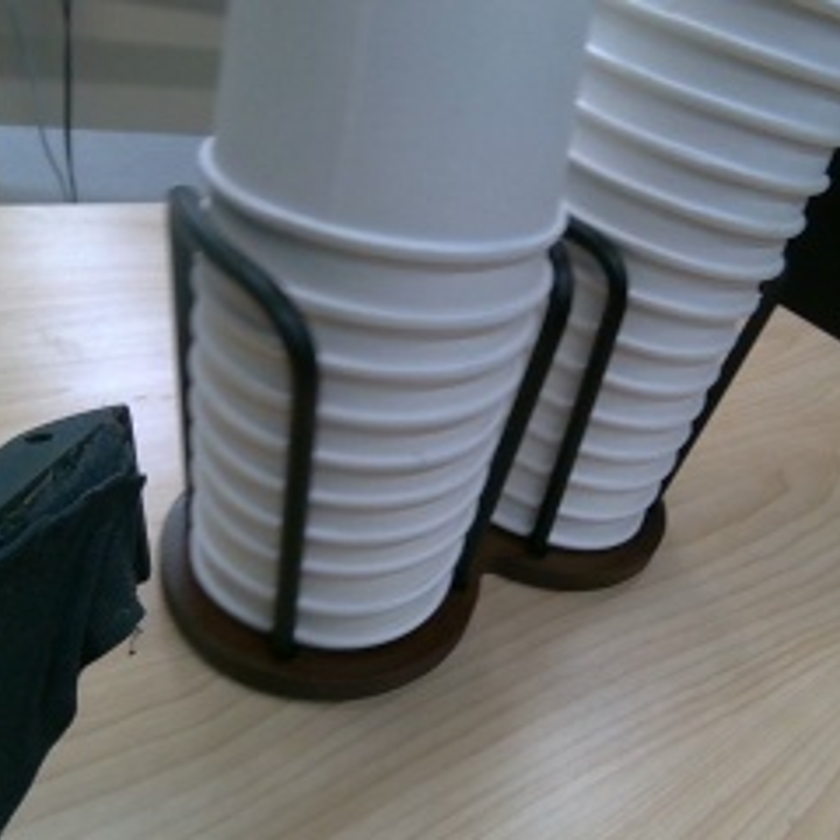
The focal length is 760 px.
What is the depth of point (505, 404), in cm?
20.6
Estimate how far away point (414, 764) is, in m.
0.213
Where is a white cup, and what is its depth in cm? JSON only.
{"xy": [393, 110], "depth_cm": 14.0}
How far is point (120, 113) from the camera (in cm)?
147.5
